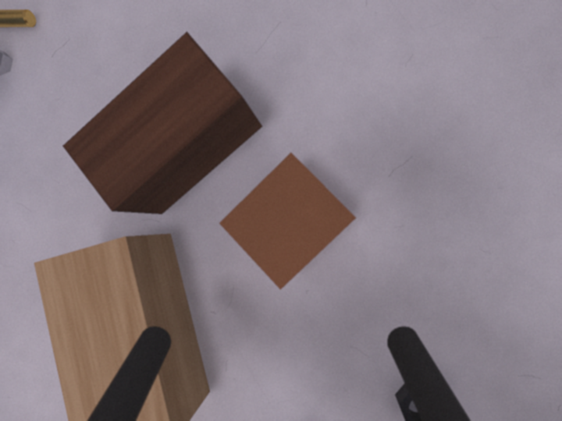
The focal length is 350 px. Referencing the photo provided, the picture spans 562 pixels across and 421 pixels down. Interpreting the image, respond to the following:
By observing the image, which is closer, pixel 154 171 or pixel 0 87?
pixel 154 171

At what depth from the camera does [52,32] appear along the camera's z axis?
8.17 inches

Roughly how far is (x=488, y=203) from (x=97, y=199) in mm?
209

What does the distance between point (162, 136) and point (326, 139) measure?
8.3 cm

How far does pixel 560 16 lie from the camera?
0.170m

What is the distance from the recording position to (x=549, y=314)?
16.6 cm

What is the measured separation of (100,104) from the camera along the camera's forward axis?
0.661 ft

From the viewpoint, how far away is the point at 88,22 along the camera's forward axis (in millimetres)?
205

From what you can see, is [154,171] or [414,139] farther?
[414,139]

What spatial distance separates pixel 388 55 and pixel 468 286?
124 mm

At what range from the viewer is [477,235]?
172mm

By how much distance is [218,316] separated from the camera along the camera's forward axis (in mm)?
188

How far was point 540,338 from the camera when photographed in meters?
0.166

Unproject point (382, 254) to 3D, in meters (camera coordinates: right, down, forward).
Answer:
(0.052, 0.022, 0.177)

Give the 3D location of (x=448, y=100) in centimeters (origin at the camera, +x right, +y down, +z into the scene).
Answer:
(8.4, -5.5, 17.6)

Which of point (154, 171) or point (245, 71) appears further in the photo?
point (245, 71)

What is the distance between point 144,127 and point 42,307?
0.439 feet
